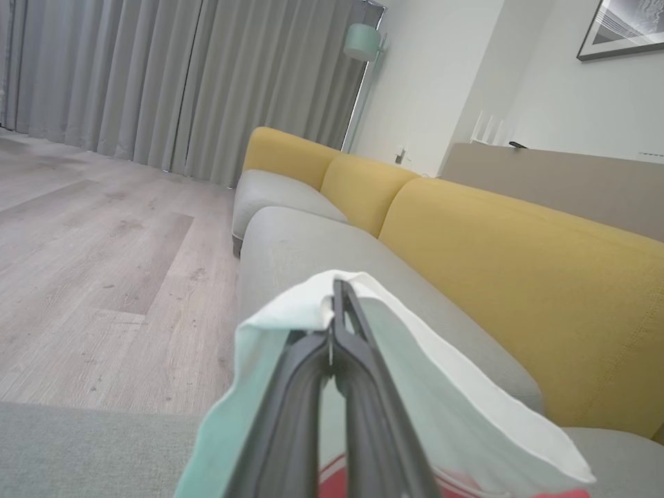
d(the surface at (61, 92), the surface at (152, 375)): 312.6 cm
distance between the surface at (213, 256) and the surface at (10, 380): 99.0 cm
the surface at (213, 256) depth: 161.6 cm
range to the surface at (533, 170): 125.6 cm
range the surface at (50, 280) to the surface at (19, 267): 12.1 cm
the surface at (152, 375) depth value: 80.6 cm
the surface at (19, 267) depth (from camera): 103.9 cm
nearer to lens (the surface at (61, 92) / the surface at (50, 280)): The surface at (50, 280)
